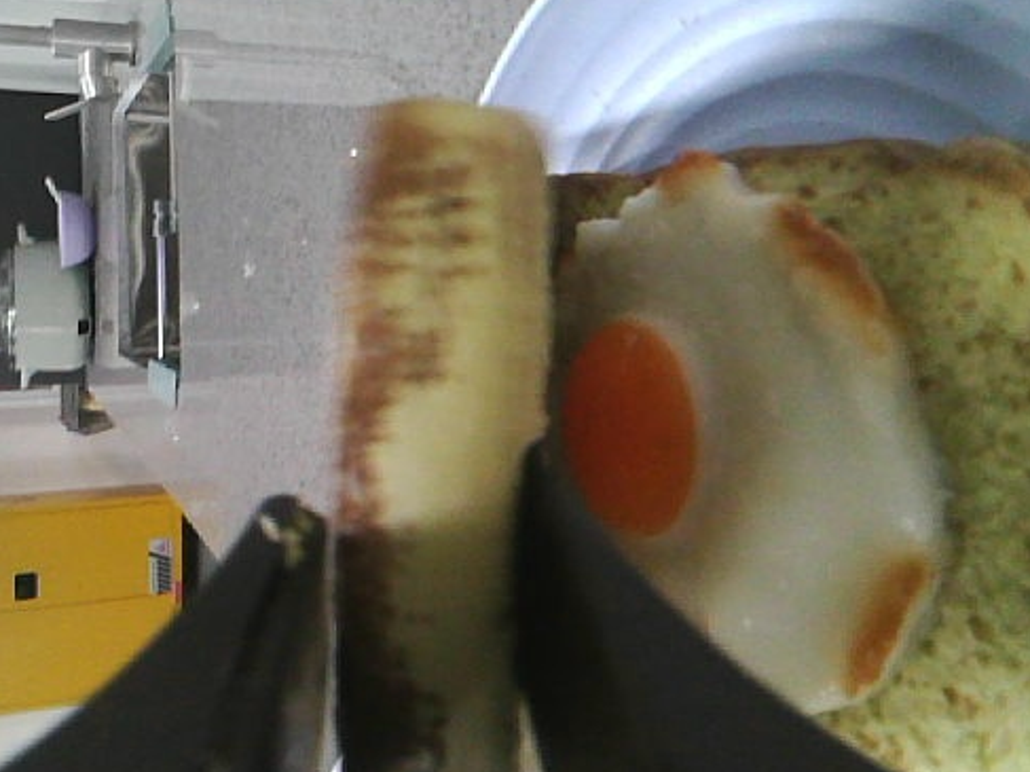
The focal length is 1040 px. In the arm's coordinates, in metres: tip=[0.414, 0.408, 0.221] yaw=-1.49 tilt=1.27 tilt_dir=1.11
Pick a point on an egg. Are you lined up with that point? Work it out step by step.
Egg: at (720, 438)
Going straight down, the gripper lands at: (862, 544)
Gap right in the image ~ -0.024 m
Gap up in the image ~ 0.014 m
Image right, in the arm's axes = (cos(yaw), sin(yaw)) = (cos(-1.49), sin(-1.49)) = (0.081, -0.997)
Image up, in the arm's axes = (-sin(yaw), cos(yaw)) = (0.997, 0.081)
Move = gap right * image right + gap up * image up = -0.024 * (0.081, -0.997) + 0.014 * (0.997, 0.081) = (0.012, 0.025) m
Goal = tip + move = (0.414, 0.408) + (0.012, 0.025) = (0.426, 0.433) m
Distance to move = sqrt(0.012**2 + 0.025**2) = 0.028 m
Lined up (within 0.02 m)? 0.028 >= 0.02, so no
